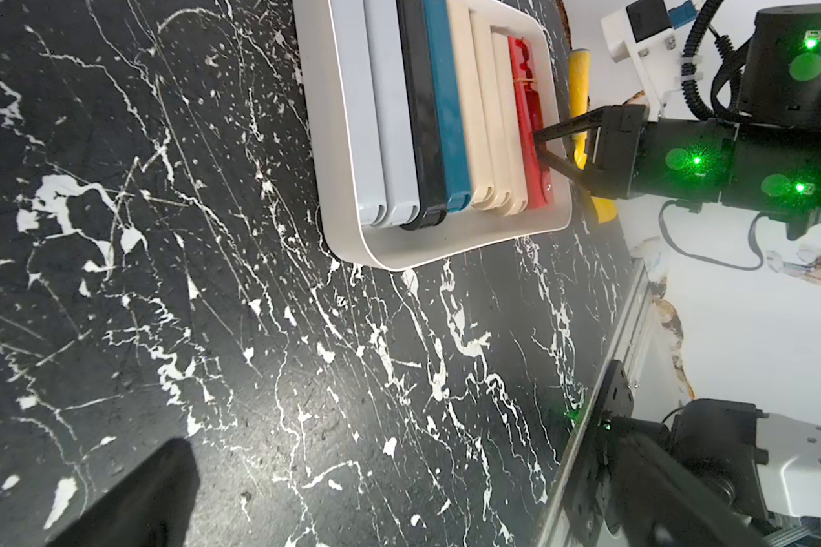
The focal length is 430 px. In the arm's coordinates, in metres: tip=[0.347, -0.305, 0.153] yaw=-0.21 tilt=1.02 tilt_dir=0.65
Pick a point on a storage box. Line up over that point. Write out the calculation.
Storage box: at (319, 138)
Spot straight below the gripper: (175, 394)
Gap right in the picture ≈ 0.056 m
Gap up in the picture ≈ 0.123 m
Picture right, in the arm's axes = (cos(yaw), sin(yaw)) = (cos(-0.21), sin(-0.21)) = (0.978, -0.208)
Picture up, in the arm's axes = (-sin(yaw), cos(yaw)) = (0.208, 0.978)
Move = gap right × picture right + gap up × picture up = 0.056 × (0.978, -0.208) + 0.123 × (0.208, 0.978) = (0.080, 0.109) m
Target = tip + move = (0.347, -0.305) + (0.080, 0.109) = (0.427, -0.196) m
Length of the move = √(0.080² + 0.109²) = 0.135 m
Lined up to begin with (within 0.02 m)? 0.135 ≥ 0.02, so no
